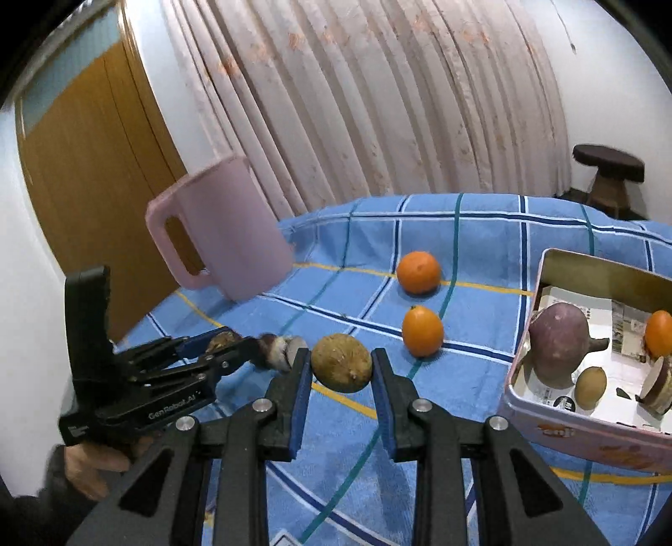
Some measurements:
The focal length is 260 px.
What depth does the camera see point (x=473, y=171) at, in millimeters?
About 1049 mm.
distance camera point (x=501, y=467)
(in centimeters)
About 4.5 cm.
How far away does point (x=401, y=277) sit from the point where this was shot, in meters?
About 0.261 m.
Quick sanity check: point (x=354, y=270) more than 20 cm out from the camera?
Yes.
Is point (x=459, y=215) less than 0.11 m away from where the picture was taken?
No.
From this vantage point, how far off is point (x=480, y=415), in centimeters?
About 14.0 cm.
